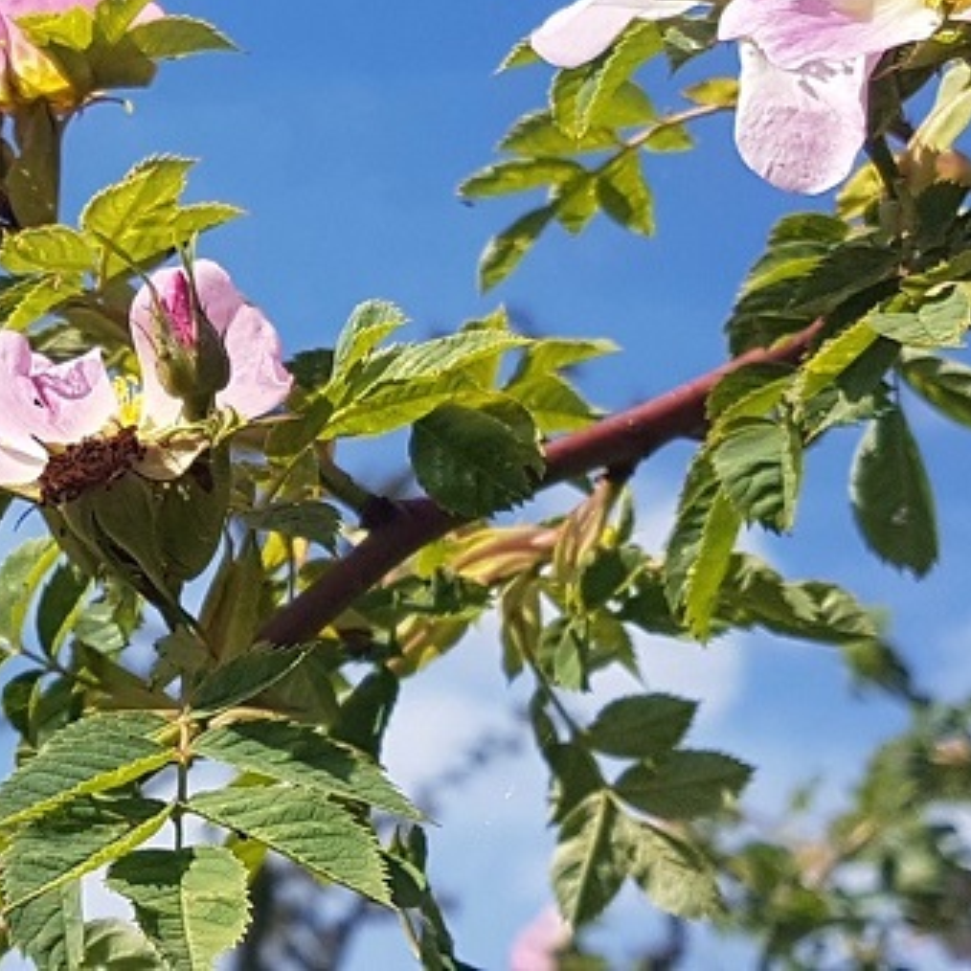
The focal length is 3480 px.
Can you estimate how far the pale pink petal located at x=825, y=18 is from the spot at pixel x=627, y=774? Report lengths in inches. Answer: 5.0 in.
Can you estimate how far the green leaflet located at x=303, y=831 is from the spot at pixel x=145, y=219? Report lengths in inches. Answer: 3.5 in.
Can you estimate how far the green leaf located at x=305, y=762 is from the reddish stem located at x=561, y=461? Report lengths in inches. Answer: 4.0 in.
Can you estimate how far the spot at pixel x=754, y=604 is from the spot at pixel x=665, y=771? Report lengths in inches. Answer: 1.0 in.
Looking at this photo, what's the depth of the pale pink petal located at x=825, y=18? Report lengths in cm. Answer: 37.4 cm.
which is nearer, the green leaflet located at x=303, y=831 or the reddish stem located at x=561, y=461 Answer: The green leaflet.
